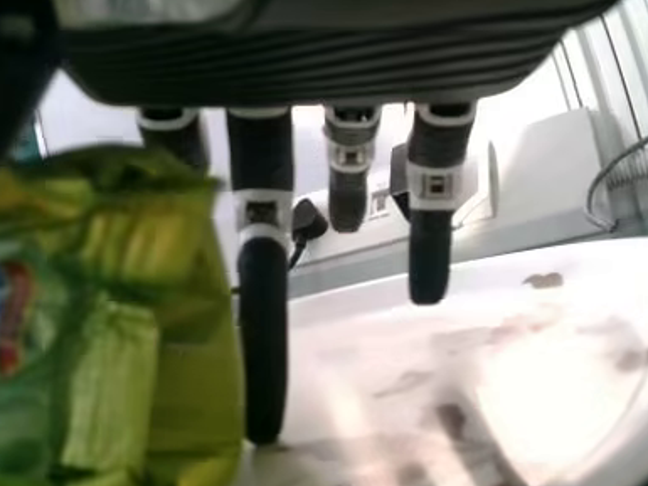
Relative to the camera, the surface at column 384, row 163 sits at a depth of 23.5 in.
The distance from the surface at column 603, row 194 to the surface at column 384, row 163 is 8.6 in.
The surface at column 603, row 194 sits 17.4 in from the camera.
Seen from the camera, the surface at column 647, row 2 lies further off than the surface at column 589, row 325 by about 13.8 in.
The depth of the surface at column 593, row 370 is 4.1 in.
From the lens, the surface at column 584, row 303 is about 6.2 in away.
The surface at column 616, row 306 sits 5.6 in from the camera.
